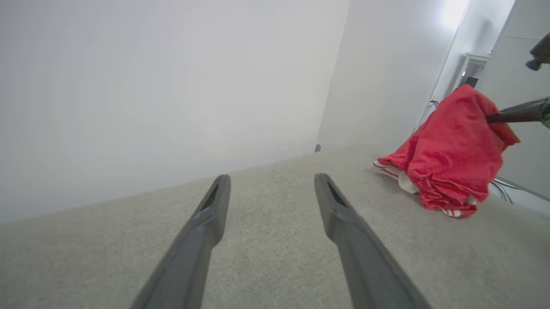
### Tell me the distance between the surface at (218,294) and the surface at (84,171).
12.8 in

### Which one is closer to the lens, the surface at (475,287) or the surface at (39,124), in this image?
the surface at (475,287)

### The surface at (148,202) and the surface at (313,48): which is further from the camera?
the surface at (313,48)

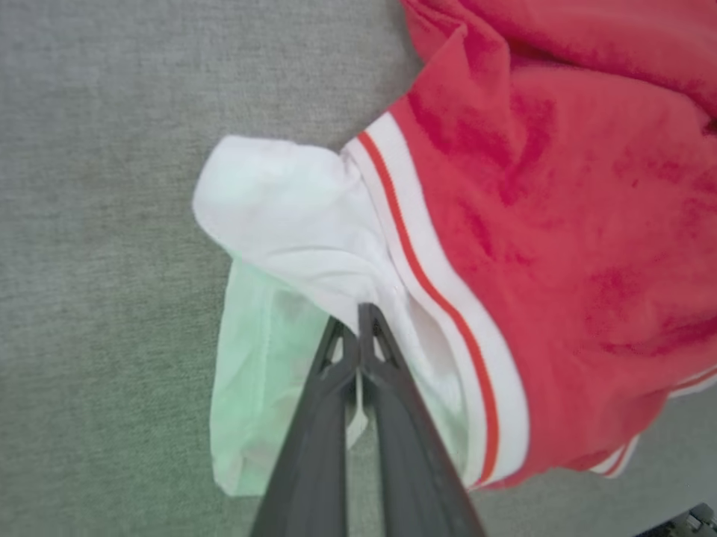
### Tell me the distance between the surface at (275,133) and the surface at (42,404).
4.6 in

### The surface at (356,49) and the surface at (42,404): which is further from the camera?
the surface at (356,49)

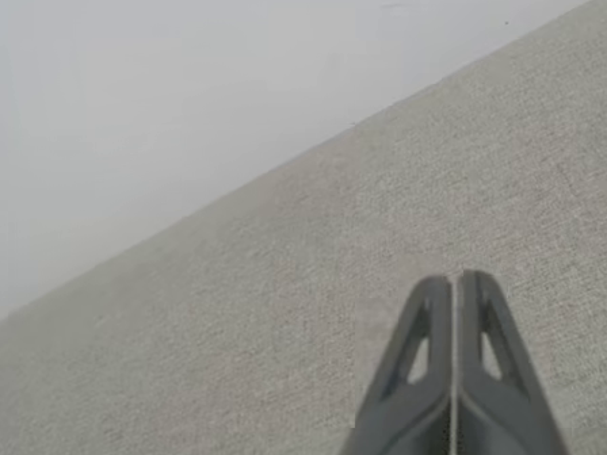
### Tell me the distance between the surface at (348,199) and the surface at (283,278).
2.2 in

### The surface at (348,199) and the surface at (63,306): which is further from the camera?
the surface at (63,306)

